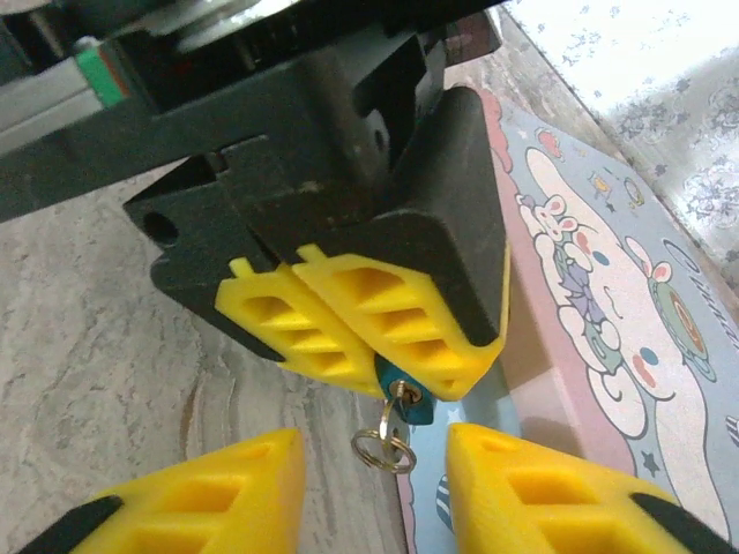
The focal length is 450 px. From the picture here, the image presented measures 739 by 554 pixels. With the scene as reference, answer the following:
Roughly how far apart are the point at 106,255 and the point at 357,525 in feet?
0.377

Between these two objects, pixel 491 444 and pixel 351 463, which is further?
pixel 351 463

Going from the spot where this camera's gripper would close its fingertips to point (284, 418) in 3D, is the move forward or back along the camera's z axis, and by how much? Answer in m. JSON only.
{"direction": "forward", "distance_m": 0.050}

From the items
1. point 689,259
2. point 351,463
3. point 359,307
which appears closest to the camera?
point 359,307

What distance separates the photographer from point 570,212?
0.517 feet

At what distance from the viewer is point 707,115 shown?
0.460m

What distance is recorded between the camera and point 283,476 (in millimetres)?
73

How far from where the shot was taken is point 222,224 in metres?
0.065

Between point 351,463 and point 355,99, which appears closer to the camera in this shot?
point 355,99

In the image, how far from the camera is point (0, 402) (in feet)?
0.357

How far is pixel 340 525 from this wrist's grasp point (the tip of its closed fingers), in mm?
58

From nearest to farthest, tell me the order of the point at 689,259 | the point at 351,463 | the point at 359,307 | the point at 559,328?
1. the point at 359,307
2. the point at 559,328
3. the point at 351,463
4. the point at 689,259

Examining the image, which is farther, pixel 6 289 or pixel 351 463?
pixel 351 463

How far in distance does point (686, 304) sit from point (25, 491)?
8.31 inches

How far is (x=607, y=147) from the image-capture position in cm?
49.1

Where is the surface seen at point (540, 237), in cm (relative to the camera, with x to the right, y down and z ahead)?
(5.2, -1.2, 13.8)

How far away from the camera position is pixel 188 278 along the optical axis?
0.077 metres

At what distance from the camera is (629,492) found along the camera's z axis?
0.205ft

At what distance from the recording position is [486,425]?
121 mm

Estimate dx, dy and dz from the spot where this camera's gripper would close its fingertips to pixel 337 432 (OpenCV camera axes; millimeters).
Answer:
(-12, 16, 57)

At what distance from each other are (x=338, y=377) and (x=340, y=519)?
5.9cm

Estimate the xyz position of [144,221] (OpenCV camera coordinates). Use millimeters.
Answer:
(-35, -9, 69)

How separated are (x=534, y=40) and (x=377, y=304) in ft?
2.044

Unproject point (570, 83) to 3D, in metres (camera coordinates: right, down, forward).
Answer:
(0.246, -0.239, 0.551)

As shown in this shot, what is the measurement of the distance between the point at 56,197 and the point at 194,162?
0.021 m

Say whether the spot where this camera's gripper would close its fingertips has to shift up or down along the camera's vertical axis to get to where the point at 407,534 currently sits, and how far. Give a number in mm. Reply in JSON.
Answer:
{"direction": "down", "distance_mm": 48}

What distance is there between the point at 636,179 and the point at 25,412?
9.88 inches
